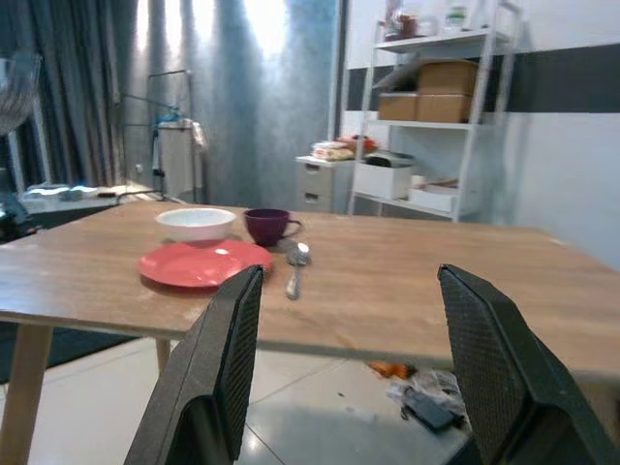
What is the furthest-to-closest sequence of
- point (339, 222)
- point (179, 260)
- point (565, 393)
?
point (339, 222) → point (179, 260) → point (565, 393)

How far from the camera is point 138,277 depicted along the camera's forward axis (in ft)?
1.93

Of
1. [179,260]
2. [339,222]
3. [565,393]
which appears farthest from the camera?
[339,222]

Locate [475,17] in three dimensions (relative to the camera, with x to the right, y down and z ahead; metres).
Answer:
(0.648, -0.812, 1.522)

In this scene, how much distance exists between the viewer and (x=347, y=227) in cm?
94.6

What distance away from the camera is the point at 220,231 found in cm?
74.8

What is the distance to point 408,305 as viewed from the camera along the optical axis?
531mm

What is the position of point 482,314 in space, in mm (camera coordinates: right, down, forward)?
(37, 19, 83)

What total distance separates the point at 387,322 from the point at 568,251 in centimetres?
58.7

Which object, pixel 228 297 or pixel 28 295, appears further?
pixel 28 295

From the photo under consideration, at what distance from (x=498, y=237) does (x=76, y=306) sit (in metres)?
0.85

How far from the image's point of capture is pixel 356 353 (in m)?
0.44

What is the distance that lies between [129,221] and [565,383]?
0.96 meters

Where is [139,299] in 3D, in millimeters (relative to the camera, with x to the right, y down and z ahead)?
(-228, 99, 518)

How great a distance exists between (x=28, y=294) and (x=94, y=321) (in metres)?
0.14

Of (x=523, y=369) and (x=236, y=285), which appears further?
(x=236, y=285)

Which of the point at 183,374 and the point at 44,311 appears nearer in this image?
the point at 183,374

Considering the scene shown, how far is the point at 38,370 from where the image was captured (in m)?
0.60

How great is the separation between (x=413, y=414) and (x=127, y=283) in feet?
3.47

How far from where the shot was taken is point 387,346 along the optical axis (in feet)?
1.46

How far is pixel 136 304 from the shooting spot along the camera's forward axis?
0.50 m

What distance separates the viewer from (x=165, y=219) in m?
0.78
